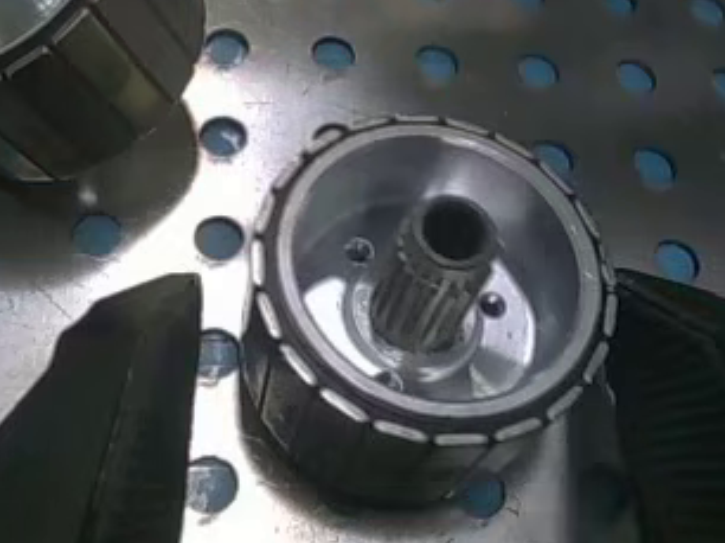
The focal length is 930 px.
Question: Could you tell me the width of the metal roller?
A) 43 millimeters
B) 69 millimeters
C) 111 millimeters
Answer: A)

